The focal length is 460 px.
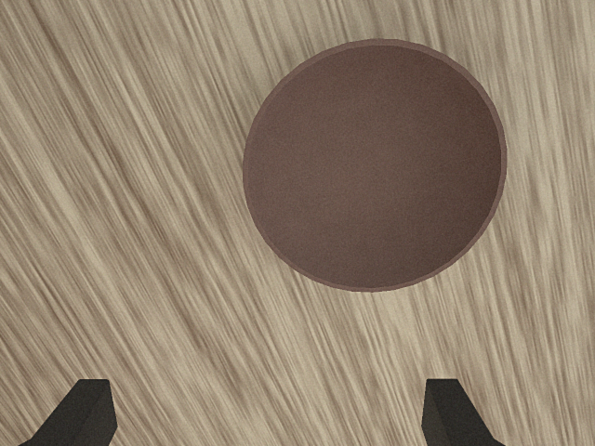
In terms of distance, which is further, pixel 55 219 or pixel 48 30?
pixel 55 219

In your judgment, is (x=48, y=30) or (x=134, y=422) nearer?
(x=48, y=30)

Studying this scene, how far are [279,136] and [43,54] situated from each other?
0.148 m

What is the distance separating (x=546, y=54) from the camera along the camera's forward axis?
0.840ft

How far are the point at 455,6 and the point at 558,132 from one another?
9.7 cm

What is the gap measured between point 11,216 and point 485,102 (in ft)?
0.997

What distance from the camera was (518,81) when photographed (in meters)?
0.262

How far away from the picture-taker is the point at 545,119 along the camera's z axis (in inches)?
10.61

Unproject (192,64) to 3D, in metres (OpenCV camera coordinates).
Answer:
(-0.061, -0.092, 0.267)

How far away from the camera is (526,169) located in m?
0.281

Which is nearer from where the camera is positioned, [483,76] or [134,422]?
[483,76]

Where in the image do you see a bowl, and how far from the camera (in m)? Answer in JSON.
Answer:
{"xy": [375, 165], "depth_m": 0.281}

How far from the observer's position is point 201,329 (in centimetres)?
33.8

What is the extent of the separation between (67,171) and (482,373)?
1.064 ft

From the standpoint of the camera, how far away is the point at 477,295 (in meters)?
0.316

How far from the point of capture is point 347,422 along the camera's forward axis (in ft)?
1.198

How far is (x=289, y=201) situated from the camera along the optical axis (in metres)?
0.280

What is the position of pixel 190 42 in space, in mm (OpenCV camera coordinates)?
(-62, -104, 263)
